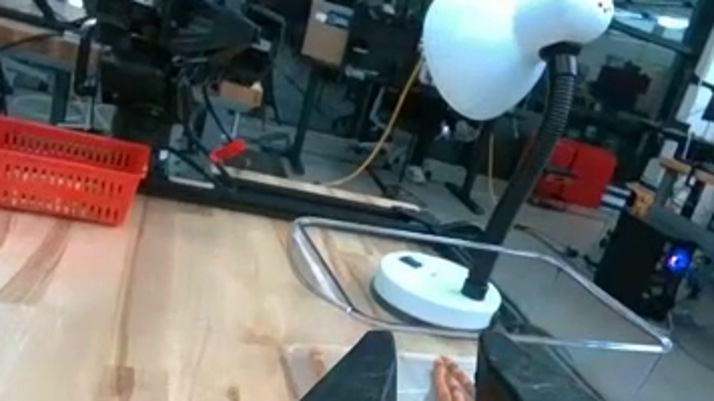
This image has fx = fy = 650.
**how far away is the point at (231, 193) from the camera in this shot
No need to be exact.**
Around 757 millimeters.

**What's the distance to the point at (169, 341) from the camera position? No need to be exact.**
Around 450 millimeters.

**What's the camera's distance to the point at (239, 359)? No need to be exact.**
Around 453 millimeters.

